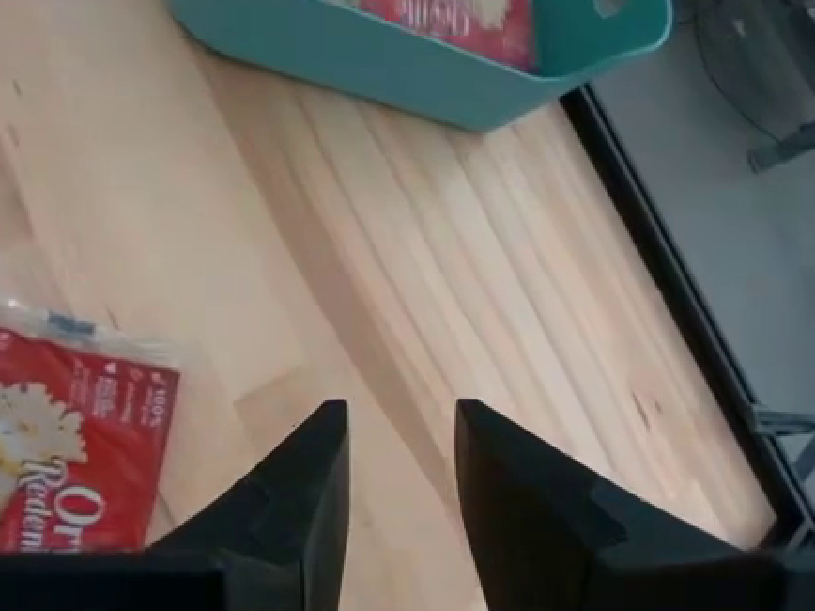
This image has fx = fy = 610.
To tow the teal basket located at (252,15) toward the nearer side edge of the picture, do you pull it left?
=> Yes.
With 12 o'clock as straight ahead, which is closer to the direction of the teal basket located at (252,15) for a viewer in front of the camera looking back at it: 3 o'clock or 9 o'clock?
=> 3 o'clock.
